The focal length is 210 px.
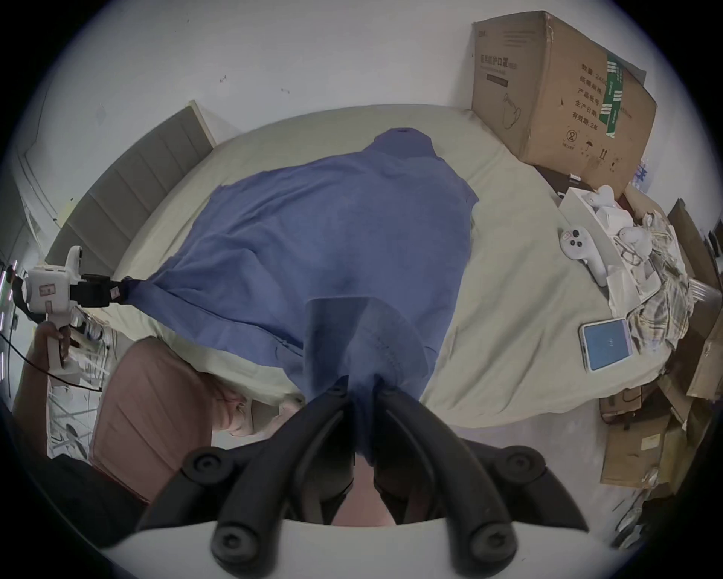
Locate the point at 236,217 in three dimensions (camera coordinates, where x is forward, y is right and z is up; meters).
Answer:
(0.386, -0.265, 0.153)

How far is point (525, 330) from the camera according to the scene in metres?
0.23

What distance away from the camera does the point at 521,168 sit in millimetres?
411

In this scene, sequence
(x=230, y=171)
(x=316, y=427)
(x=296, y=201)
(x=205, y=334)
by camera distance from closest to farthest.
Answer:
(x=316, y=427)
(x=205, y=334)
(x=296, y=201)
(x=230, y=171)

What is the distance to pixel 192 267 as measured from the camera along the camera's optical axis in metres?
0.32

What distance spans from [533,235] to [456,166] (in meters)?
0.24

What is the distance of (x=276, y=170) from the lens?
1.544 feet

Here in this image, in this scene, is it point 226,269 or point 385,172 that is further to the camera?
point 385,172

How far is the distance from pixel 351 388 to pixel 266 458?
0.180 feet

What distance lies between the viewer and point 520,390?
19.1 centimetres

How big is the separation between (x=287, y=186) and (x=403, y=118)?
0.56 meters

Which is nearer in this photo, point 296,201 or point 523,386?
point 523,386

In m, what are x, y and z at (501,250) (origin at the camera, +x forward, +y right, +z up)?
(0.290, 0.223, 0.062)

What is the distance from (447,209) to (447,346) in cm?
22.0

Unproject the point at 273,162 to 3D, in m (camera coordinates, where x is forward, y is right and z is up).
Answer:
(0.540, -0.266, 0.387)

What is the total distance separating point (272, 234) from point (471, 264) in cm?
32.3

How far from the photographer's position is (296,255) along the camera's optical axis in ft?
1.01

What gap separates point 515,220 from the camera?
31.9cm

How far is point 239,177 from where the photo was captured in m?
0.53

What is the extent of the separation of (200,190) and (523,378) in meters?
0.98

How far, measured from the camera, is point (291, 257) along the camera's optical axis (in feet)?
1.02

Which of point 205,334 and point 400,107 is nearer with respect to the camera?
point 205,334

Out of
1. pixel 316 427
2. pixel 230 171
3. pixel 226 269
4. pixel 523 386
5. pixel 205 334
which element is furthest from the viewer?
pixel 230 171
